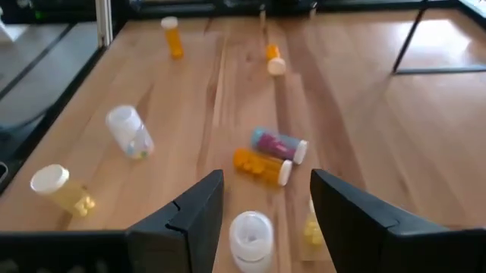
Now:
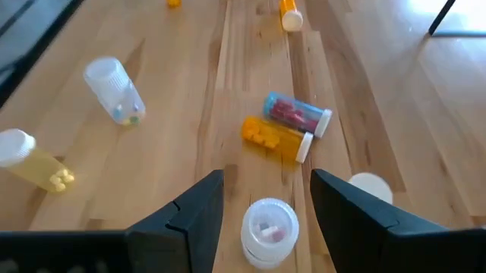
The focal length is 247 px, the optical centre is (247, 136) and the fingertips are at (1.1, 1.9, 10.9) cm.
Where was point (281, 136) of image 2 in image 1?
[266, 164]
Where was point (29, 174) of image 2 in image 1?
[61, 200]
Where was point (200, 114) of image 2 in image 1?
[198, 148]
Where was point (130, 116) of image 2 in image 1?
[141, 151]
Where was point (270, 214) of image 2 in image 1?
[252, 224]
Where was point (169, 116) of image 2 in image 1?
[173, 150]
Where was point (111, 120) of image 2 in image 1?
[124, 155]
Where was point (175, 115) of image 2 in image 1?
[178, 149]
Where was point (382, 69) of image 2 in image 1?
[352, 103]
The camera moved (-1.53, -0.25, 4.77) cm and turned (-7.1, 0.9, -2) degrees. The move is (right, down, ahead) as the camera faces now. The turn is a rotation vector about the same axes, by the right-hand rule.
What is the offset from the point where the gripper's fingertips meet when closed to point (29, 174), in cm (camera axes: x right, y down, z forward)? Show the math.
In image 1: (61, 200)
Lens distortion: small
Corrected for the turn = (61, 200) rotated by (7.1, -0.9, 2) degrees = (58, 162)
Parallax in x = 58 - 29 = 29 px
Pixels from centre = 58 - 247 = -189 px
Depth = (focal length · move right - pixels from centre · move ahead) / parallax = (247 · (-1.53) - (-189) · 4.77) / 29 = (-377.91 - (-901.53)) / 29 = 523.62 / 29 = 18.1 cm
Right of the camera ≈ -16.3 cm
Down from the camera ≈ 2.8 cm
From the fingertips = (right, down, depth) - fingertips = (-16.3, 2.8, 18.1) - (1.1, 1.9, 10.9) = (-17.4, 0.9, 7.2) cm
Would closing now pinch that exact spot? no
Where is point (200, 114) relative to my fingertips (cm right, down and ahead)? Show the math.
In image 1: (198, 148)
Lens distortion: small
Corrected for the turn = (198, 148) rotated by (7.1, -0.9, 2) degrees = (194, 116)
Parallax in x = 194 - 200 = -6 px, too small to triangulate
Depth by eye ≈ 25.6 cm
Right of the camera = (x - centre x) · depth / focal length = (200 - 247) · 25.6 / 247 = -4.9 cm
Down from the camera = (y - centre y) · depth / focal length = (114 - 136) · 25.6 / 247 = -2.3 cm
From the fingertips = (right, down, depth) - fingertips = (-4.9, -2.3, 25.6) - (1.1, 1.9, 10.9) = (-6.0, -4.2, 14.7) cm
Would closing now pinch that exact spot? no
